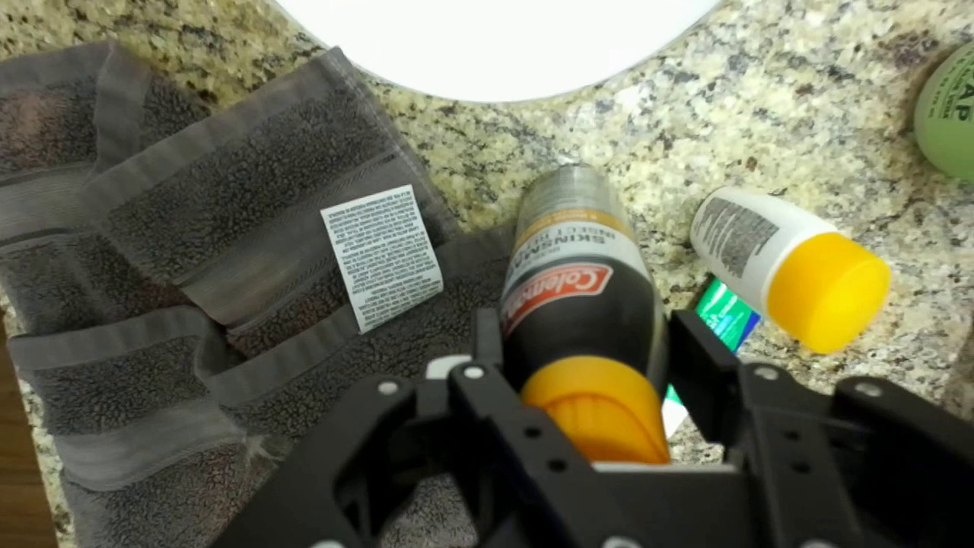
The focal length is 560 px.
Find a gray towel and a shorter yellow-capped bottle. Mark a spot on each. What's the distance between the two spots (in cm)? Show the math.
Gray towel: at (204, 208), depth: about 25.6 cm
Shorter yellow-capped bottle: at (810, 278), depth: about 19.2 cm
Offset in the image plane: about 24.3 cm
Depth offset = 25.6 - 19.2 = 6.4 cm
Total distance = sqrt(offset in the image plane^2 + depth offset^2) = sqrt(24.3^2 + 6.4^2) = 25.1 cm
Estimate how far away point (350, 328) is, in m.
0.266
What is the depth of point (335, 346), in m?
0.265
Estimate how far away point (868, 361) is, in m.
0.316
